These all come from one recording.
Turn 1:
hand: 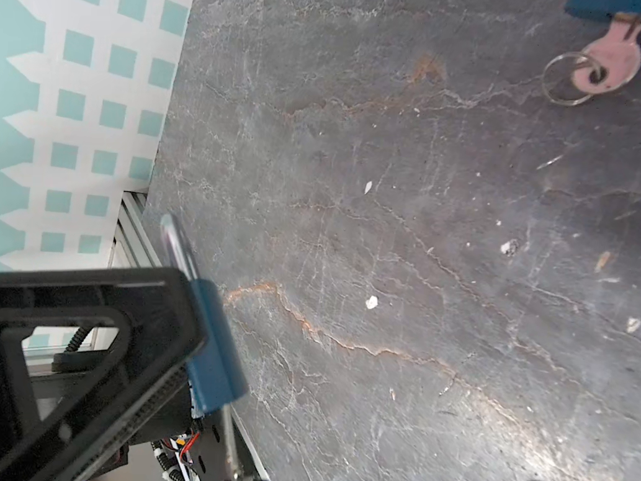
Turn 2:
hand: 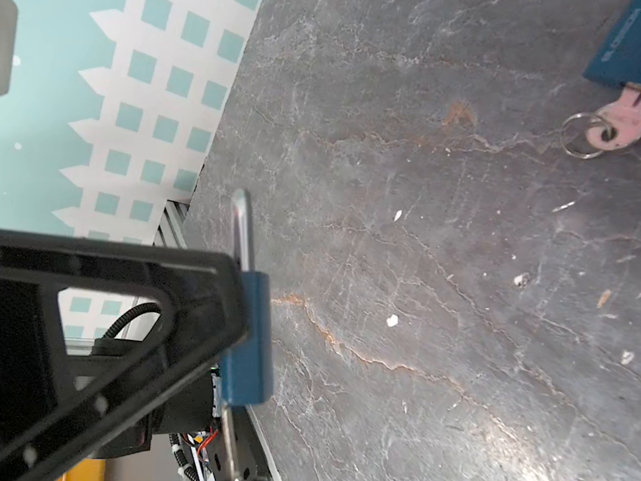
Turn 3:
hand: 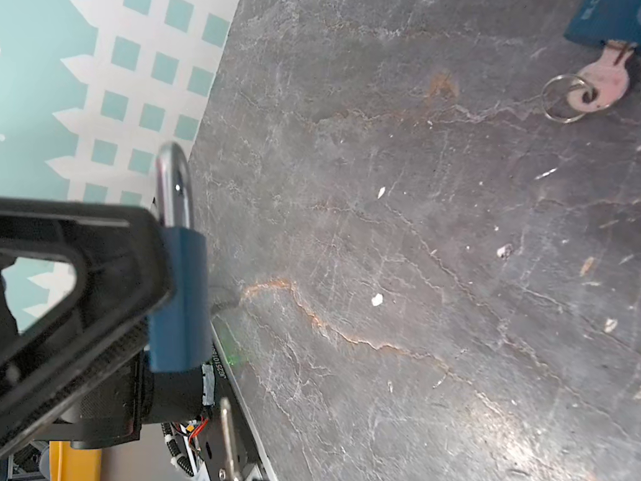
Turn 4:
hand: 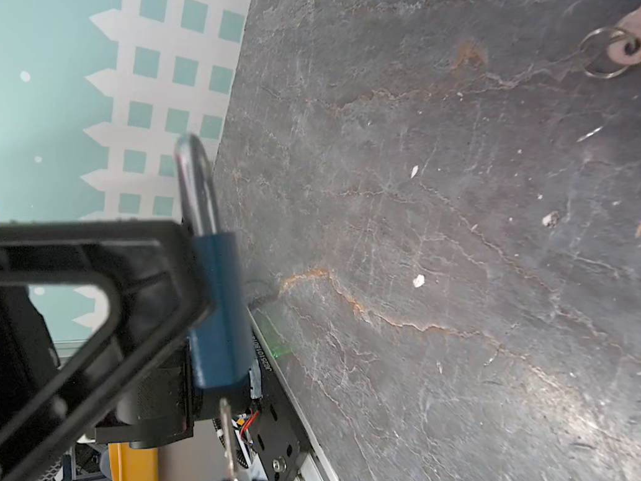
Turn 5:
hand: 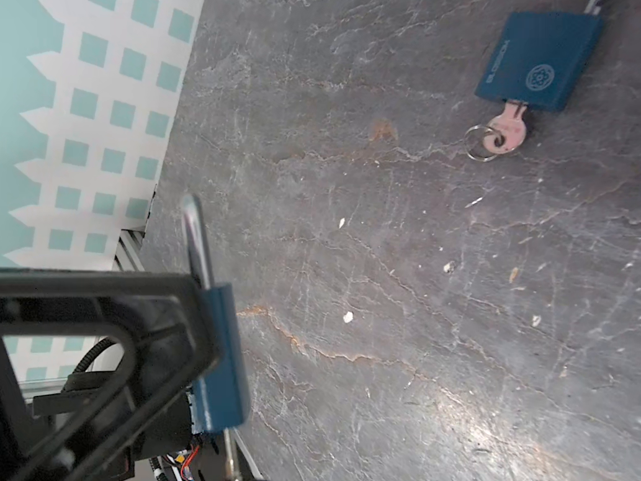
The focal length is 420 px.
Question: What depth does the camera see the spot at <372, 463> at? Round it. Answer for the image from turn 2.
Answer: About 0.25 metres.

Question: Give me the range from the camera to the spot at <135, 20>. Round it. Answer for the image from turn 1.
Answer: About 0.47 metres.

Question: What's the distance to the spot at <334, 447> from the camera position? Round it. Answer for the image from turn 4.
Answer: About 0.31 metres.

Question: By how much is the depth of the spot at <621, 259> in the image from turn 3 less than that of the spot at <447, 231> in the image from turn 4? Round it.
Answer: 0.07 metres.

